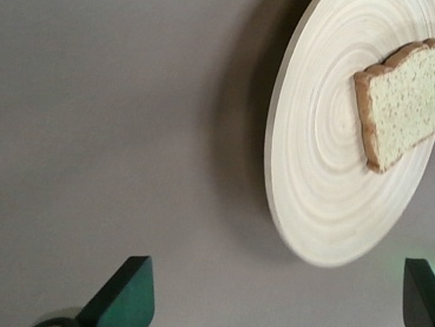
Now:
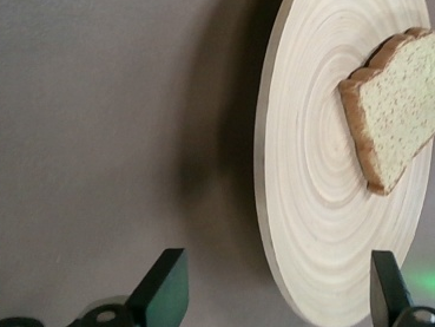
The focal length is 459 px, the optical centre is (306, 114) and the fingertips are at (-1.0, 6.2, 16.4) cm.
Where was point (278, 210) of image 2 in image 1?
[282, 160]
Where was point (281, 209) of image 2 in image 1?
[285, 160]
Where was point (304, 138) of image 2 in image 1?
[316, 111]
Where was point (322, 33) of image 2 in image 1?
[345, 31]
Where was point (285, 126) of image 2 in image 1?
[300, 98]
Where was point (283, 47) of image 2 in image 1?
[305, 36]
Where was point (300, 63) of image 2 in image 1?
[320, 51]
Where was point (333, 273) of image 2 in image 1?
[321, 222]
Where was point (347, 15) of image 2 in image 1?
[370, 19]
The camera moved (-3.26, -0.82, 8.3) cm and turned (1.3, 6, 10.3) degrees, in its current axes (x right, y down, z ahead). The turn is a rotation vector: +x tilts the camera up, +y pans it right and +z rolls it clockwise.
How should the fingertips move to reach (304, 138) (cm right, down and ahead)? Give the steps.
In image 1: (316, 111)
Lens distortion: small
Without the rotation = (316, 111) rotated by (-1.3, -6, -10.3) degrees = (268, 124)
Disparity in x = 268 - 304 = -36 px
Pixels from centre = 268 - 306 = -38 px
Depth = (focal length · move right - pixels from centre · move ahead) / disparity = (459 · (-3.26) - (-38) · 8.3) / (-36) = (-1496.34 - (-315.4)) / (-36) = -1180.94 / (-36) = 32.8 cm
Right of the camera = (x - centre x) · depth / focal length = (304 - 306) · 32.8 / 459 = -0.1 cm
Down from the camera = (y - centre y) · depth / focal length = (138 - 114) · 32.8 / 459 = 1.7 cm
Offset = (right, down, depth) - fingertips = (-0.1, 1.7, 32.8) - (-1.0, 6.2, 16.4) = (0.9, -4.5, 16.4) cm
Would the fingertips close on that exact spot? no
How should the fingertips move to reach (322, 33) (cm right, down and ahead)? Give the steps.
In image 1: (345, 31)
Lens distortion: small
Without the rotation = (345, 31) rotated by (-1.3, -6, -10.3) degrees = (283, 41)
Disparity in x = 283 - 322 = -39 px
Pixels from centre = 283 - 306 = -23 px
Depth = (focal length · move right - pixels from centre · move ahead) / disparity = (459 · (-3.26) - (-23) · 8.3) / (-39) = (-1496.34 - (-190.9)) / (-39) = -1305.44 / (-39) = 33.5 cm
Right of the camera = (x - centre x) · depth / focal length = (322 - 306) · 33.5 / 459 = 1.2 cm
Down from the camera = (y - centre y) · depth / focal length = (33 - 114) · 33.5 / 459 = -5.9 cm
Offset = (right, down, depth) - fingertips = (1.2, -5.9, 33.5) - (-1.0, 6.2, 16.4) = (2.2, -12.1, 17.1) cm
Would the fingertips close on that exact spot? no
